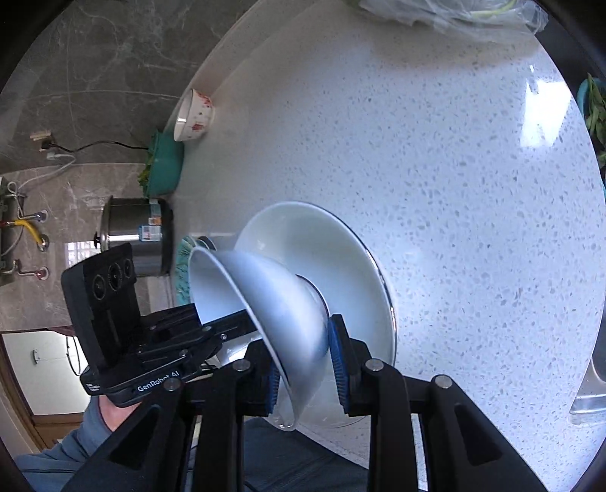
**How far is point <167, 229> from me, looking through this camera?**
51.6 centimeters.

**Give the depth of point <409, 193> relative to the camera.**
13.2 centimeters.

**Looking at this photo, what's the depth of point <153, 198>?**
51.1 centimeters.

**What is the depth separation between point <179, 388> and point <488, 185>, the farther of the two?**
2.9 centimeters.

